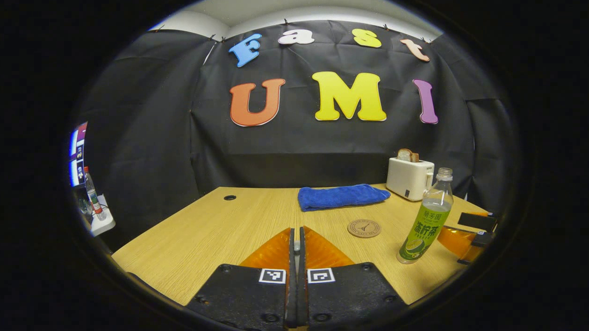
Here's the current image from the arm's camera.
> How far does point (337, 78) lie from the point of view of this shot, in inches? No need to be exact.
23 inches
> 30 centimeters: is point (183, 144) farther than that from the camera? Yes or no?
Yes
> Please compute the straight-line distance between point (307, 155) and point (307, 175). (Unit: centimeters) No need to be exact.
11 centimeters
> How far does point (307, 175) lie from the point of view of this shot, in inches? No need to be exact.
27 inches
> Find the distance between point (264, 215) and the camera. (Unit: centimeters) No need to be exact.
44 centimeters
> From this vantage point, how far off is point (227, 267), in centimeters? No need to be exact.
6 centimeters
